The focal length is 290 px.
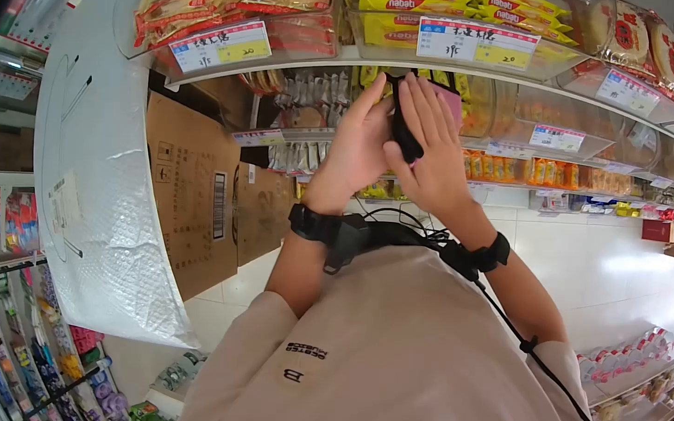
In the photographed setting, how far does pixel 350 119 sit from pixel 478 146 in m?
0.386

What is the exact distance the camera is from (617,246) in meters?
1.226

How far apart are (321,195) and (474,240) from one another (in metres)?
0.202

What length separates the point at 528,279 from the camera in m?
0.311

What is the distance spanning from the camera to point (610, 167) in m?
0.413

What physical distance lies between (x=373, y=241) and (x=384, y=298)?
0.632ft

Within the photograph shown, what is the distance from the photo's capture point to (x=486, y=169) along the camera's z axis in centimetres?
77.0

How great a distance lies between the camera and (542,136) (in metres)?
0.343

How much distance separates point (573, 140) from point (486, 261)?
258 millimetres

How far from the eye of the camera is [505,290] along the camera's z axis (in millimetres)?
326

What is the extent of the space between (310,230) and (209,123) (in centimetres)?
30.8

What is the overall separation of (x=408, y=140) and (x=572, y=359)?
35.0cm

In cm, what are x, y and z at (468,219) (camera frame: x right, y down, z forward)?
(16.8, 1.0, 34.0)

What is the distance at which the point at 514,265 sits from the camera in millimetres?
318

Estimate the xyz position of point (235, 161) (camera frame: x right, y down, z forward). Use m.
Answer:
(-0.226, -0.108, 0.595)

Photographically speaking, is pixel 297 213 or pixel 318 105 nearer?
pixel 297 213

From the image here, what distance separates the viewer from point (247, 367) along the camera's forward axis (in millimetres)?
229

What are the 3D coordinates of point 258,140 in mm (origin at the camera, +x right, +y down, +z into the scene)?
(-154, -136, 528)

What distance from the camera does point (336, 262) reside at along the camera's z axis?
1.153 feet
